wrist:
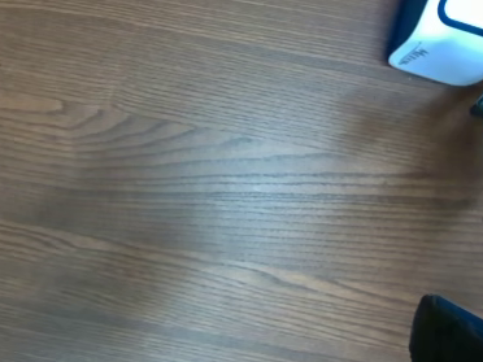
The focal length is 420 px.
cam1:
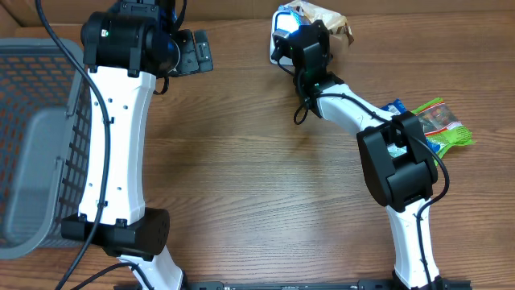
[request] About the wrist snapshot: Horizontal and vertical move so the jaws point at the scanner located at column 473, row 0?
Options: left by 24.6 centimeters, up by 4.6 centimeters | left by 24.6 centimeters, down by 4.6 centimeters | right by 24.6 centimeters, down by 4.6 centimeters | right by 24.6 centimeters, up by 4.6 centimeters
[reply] right by 24.6 centimeters, up by 4.6 centimeters
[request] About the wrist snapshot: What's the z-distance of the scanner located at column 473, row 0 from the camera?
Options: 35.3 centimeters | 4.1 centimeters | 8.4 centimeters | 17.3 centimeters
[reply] 35.3 centimeters
